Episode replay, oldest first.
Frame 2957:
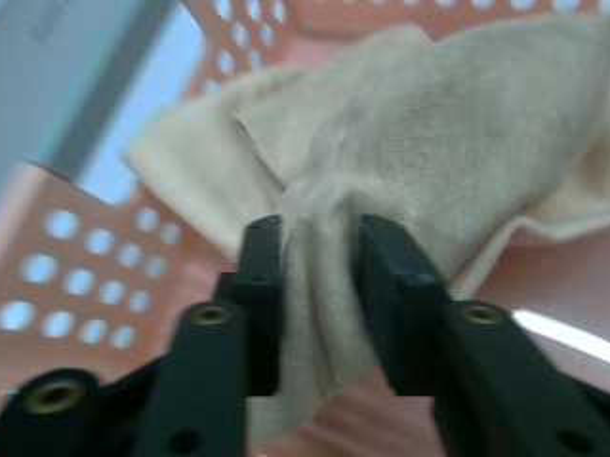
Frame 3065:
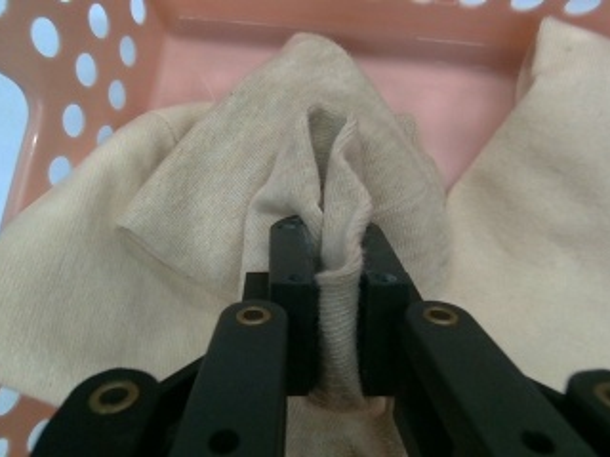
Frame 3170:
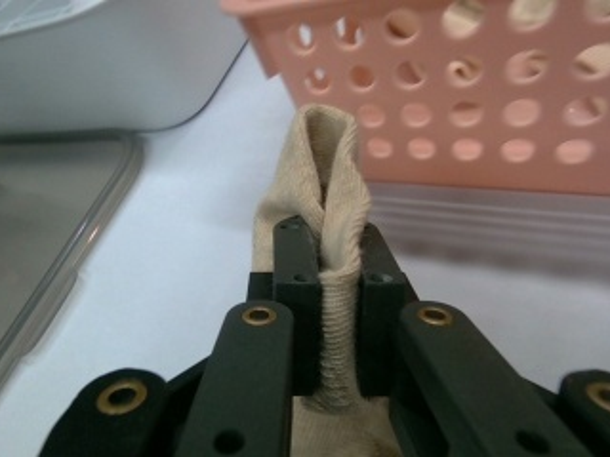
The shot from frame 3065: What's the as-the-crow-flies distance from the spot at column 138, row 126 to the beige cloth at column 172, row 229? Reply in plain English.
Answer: 3.2 centimeters
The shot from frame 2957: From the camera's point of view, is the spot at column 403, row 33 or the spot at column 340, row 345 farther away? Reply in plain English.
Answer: I'd go with the spot at column 403, row 33.
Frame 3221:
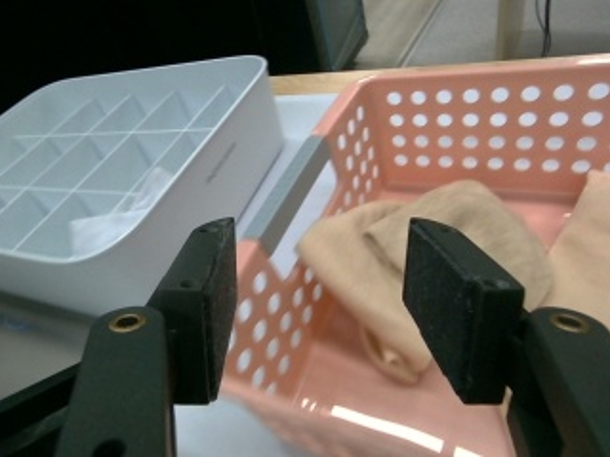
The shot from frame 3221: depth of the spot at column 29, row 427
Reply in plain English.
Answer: Roughly 6.1 centimeters from the viewpoint.
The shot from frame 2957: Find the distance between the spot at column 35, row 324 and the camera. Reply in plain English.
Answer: Around 12.5 centimeters.
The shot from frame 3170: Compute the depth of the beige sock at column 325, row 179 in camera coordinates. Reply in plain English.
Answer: That's 10.9 centimeters.
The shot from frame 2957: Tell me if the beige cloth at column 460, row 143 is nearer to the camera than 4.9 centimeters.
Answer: nope
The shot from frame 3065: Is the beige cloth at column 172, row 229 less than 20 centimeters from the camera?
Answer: yep
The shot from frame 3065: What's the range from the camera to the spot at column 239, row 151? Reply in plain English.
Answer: 9.5 centimeters or so.
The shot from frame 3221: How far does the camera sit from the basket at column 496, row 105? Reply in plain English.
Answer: 24.0 centimeters from the camera.
